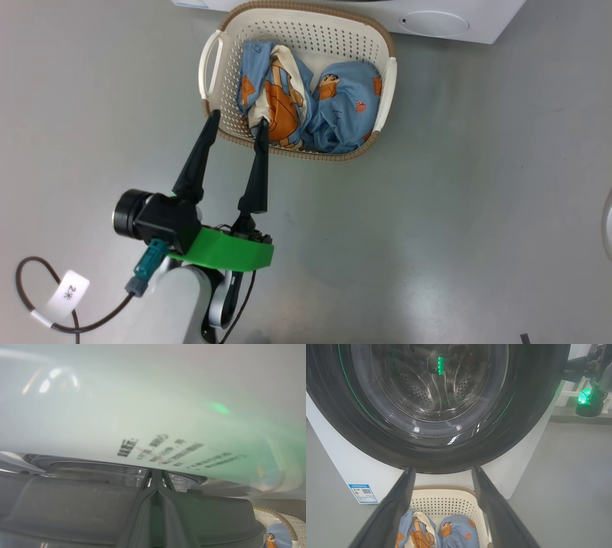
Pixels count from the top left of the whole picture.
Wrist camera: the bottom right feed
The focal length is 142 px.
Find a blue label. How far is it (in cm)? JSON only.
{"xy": [363, 493], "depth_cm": 49.0}
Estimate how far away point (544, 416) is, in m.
0.342
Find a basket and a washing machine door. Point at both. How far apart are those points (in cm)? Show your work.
Basket: at (448, 499), depth ≈ 47.5 cm
Washing machine door: at (335, 416), depth ≈ 29.0 cm
Offset across the image ≈ 33.9 cm
Depth offset = 47.5 - 29.0 = 18.5 cm
Distance = sqrt(offset across the image^2 + depth offset^2) = sqrt(33.9^2 + 18.5^2) = 38.6 cm
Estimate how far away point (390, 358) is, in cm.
29.6
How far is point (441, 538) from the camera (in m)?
0.411
